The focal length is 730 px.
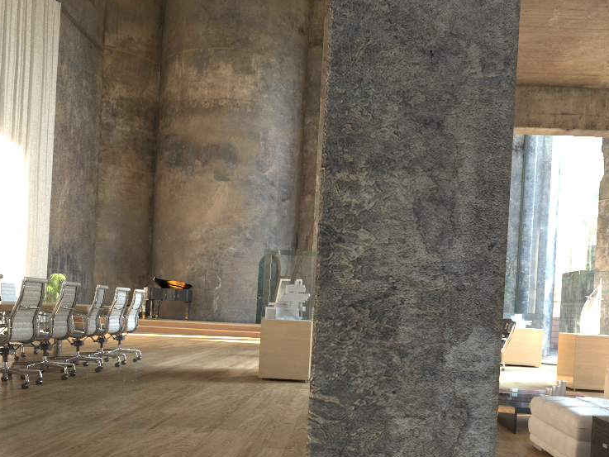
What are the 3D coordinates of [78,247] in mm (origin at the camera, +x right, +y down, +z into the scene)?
(-6867, 590, 22156)

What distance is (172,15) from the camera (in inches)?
981

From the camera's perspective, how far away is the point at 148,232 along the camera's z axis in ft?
82.0

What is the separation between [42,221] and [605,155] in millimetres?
13638

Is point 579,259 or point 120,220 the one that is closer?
point 120,220

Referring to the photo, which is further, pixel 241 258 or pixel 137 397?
pixel 241 258

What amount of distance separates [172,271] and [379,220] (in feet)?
73.1

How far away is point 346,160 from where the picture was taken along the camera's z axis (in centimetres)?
175

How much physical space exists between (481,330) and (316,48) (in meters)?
24.8

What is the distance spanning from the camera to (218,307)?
22908mm

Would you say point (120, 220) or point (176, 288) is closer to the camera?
point (176, 288)

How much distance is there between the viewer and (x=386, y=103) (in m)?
1.76

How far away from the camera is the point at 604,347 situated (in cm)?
910

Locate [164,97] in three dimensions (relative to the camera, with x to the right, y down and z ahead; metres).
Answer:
(-4.63, -4.31, 24.85)

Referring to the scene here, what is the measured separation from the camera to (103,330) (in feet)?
31.6

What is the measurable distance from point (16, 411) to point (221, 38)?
2006cm

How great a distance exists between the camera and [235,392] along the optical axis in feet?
23.0

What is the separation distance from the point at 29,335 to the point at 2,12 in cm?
1242

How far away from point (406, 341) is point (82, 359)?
746 cm

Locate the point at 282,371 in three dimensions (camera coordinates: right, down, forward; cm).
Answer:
(-26, 167, 839)

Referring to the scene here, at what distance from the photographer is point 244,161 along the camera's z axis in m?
23.5

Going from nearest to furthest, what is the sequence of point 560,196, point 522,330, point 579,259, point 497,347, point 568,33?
point 497,347 → point 568,33 → point 522,330 → point 579,259 → point 560,196

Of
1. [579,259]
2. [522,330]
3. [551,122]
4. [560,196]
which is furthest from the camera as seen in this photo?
[560,196]
